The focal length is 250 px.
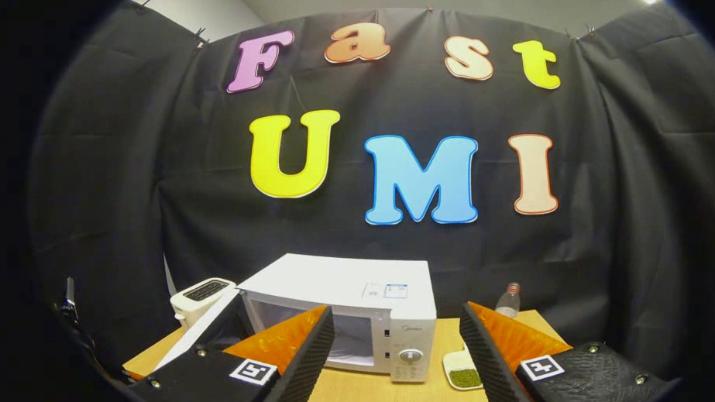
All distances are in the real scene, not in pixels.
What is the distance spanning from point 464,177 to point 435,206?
137 mm

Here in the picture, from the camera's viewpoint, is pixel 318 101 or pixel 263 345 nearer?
pixel 263 345

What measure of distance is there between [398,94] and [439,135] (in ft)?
0.669

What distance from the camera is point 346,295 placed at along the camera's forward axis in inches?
18.10

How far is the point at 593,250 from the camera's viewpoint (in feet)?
1.898

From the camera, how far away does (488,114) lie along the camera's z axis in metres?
0.687

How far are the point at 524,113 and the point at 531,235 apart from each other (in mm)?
485

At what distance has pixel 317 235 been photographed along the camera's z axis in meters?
0.769

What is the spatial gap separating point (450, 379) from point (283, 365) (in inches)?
21.64

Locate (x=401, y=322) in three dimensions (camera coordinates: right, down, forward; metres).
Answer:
(0.068, 0.234, 0.369)

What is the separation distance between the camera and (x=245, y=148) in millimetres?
775

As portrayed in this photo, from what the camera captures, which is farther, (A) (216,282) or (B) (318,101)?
(B) (318,101)

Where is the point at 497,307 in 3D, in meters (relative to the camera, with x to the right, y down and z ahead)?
(0.356, 0.319, 0.515)

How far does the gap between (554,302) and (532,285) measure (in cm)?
15.6

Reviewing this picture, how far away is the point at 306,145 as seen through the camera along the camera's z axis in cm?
75.5

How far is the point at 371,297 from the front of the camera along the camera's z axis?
0.449 metres

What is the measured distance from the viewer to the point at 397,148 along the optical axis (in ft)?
2.414

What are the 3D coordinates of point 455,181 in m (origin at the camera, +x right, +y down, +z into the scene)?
(0.300, -0.069, 0.715)

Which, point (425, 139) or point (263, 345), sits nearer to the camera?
point (263, 345)

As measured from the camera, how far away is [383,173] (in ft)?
2.444

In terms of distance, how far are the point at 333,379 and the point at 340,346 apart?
103mm
